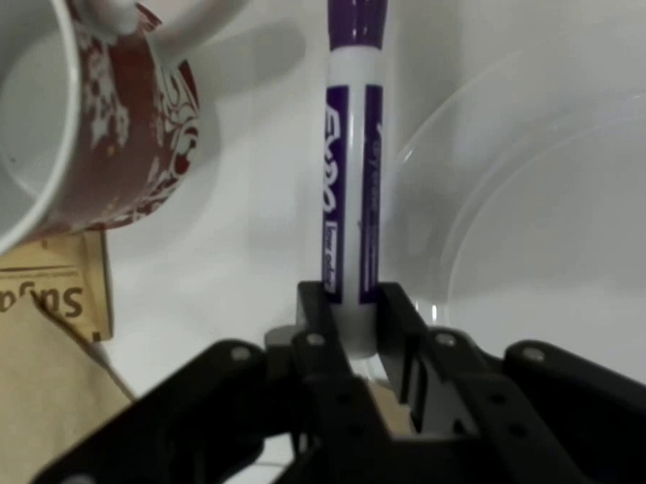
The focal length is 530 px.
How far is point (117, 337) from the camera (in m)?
0.227
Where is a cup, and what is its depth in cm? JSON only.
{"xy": [123, 135], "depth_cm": 13.2}
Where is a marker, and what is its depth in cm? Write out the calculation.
Position in the image: (354, 179)
Opposite edges: (324, 177), (381, 179)
Apparent size = √((381 - 324)² + (179 - 177)²) = 57 px
Real size ≈ 1.7 cm
Depth = focal length × real size / apparent size = 530 × 1.7 / 57 = 15.8 cm
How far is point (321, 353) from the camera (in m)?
0.122
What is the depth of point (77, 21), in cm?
10.8
